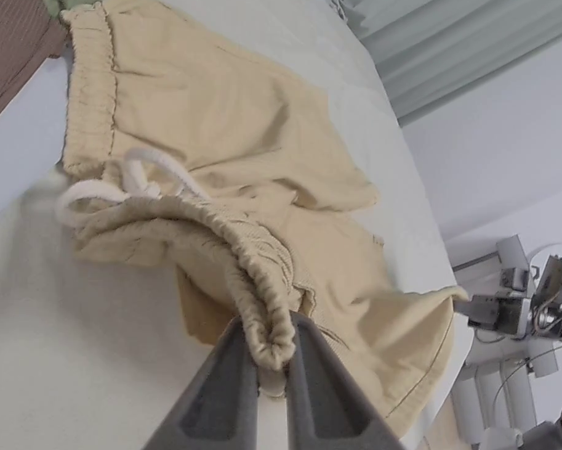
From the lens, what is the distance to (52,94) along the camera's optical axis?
0.449 feet

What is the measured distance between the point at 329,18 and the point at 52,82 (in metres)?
1.151

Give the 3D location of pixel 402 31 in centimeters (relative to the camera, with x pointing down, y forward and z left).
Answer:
(-99.3, 143.0, -67.0)

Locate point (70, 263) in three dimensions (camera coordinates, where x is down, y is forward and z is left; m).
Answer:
(0.025, 0.153, 0.111)

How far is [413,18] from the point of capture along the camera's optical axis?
52.88 inches

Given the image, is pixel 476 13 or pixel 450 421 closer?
pixel 476 13

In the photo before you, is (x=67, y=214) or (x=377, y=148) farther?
(x=377, y=148)

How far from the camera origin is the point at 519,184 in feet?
6.102

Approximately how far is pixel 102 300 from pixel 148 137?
0.100m

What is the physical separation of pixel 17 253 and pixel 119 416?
0.098 meters

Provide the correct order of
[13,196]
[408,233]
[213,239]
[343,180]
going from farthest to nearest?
[408,233] > [343,180] > [13,196] > [213,239]

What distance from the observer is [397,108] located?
2024mm

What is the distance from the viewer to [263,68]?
372 mm

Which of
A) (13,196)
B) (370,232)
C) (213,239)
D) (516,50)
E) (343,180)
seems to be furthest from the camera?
(516,50)

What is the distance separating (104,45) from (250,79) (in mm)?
195

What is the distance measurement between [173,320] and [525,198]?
2.399 metres

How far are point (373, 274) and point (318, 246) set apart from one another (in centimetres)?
14.5

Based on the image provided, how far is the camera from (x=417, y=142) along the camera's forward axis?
2154 mm

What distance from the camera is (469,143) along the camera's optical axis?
1.970 meters

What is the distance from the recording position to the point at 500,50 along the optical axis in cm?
157.2

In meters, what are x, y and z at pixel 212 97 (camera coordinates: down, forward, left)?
(-0.109, 0.256, 0.059)

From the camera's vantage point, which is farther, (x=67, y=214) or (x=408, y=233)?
(x=408, y=233)

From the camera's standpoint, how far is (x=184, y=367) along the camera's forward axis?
19.3cm
